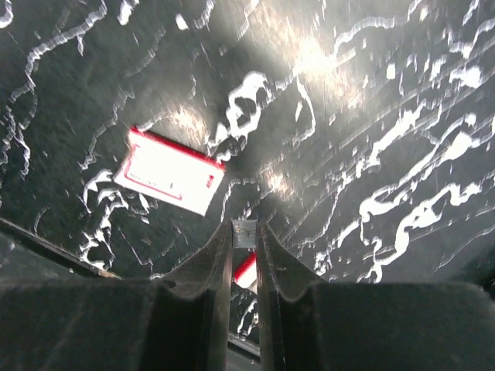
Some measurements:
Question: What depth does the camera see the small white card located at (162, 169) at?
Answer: 0.207 m

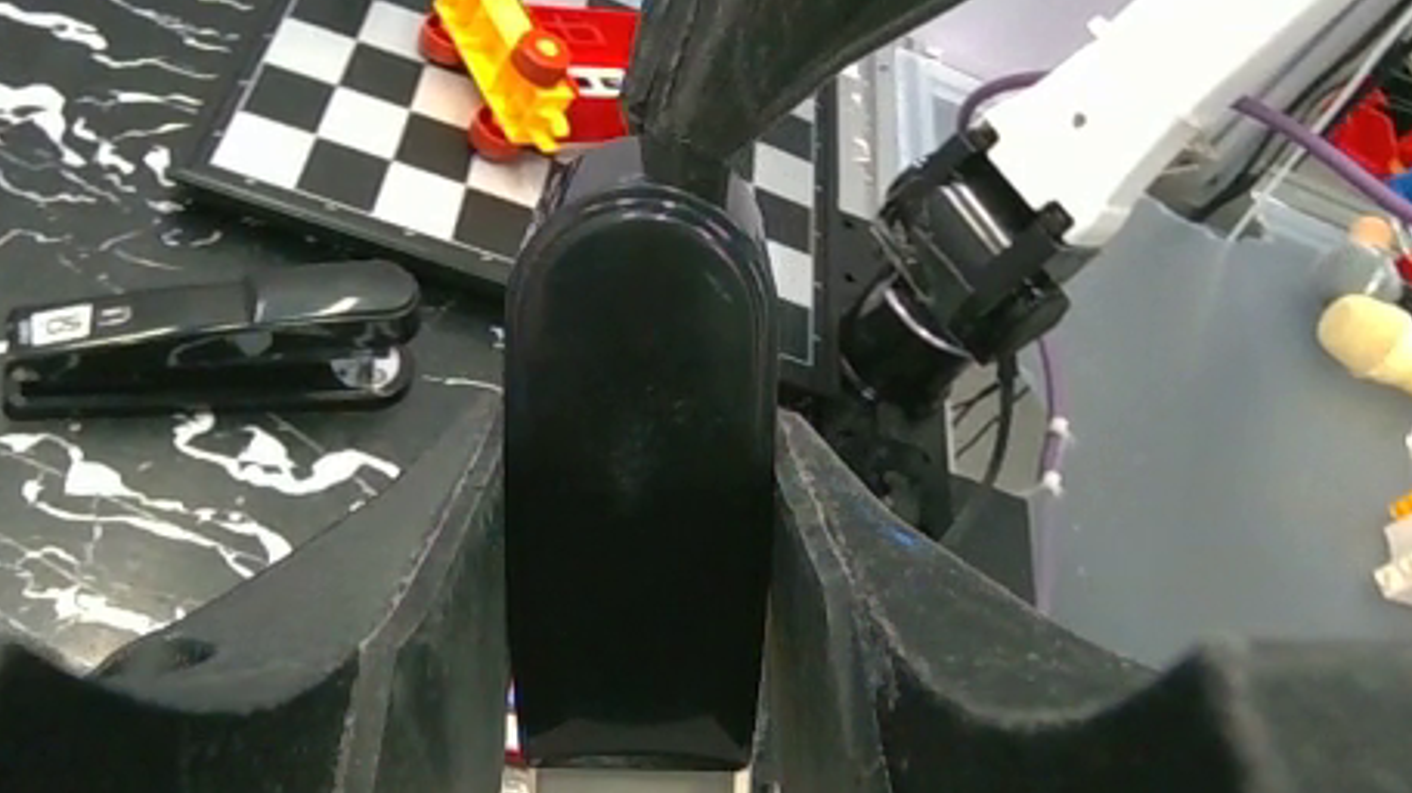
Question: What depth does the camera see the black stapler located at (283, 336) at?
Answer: 0.450 m

